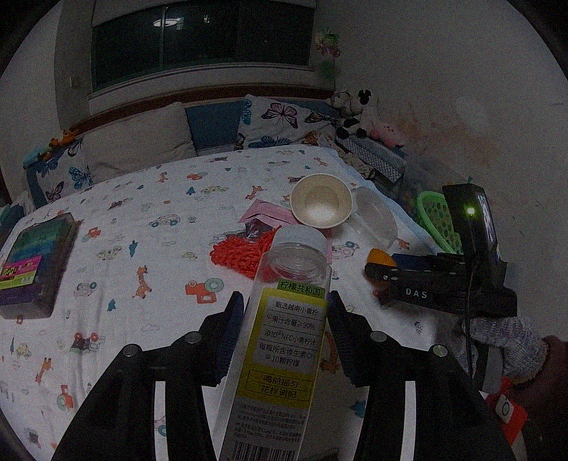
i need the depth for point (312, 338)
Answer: about 0.092 m
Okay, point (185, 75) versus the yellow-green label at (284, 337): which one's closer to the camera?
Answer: the yellow-green label at (284, 337)
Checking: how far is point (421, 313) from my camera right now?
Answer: about 0.219 m
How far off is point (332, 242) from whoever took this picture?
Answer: about 0.299 m
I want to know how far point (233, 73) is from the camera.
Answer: about 1.396 m
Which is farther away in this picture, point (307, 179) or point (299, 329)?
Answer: point (307, 179)
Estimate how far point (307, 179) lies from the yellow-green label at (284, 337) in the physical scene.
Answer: about 0.204 m
